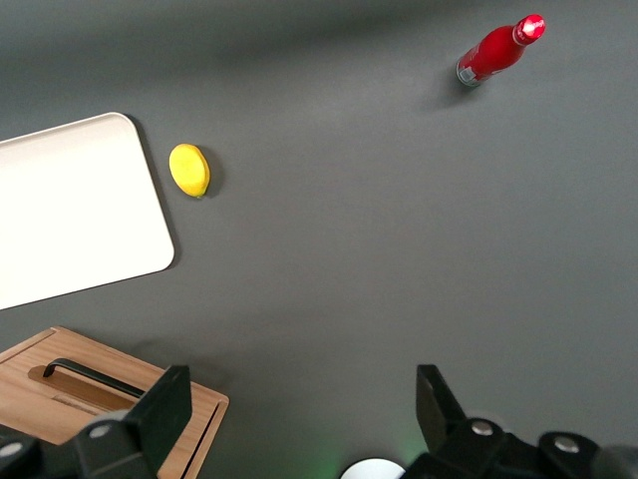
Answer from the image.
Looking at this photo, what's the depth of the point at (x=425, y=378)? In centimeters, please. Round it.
13 centimeters.
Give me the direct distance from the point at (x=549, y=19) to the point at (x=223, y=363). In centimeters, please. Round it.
79 centimeters.
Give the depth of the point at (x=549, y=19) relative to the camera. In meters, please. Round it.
0.60 meters.
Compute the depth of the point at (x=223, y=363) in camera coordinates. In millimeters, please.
700 millimeters.
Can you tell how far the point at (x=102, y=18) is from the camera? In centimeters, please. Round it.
59 centimeters.
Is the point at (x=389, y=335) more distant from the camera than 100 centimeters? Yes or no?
No.
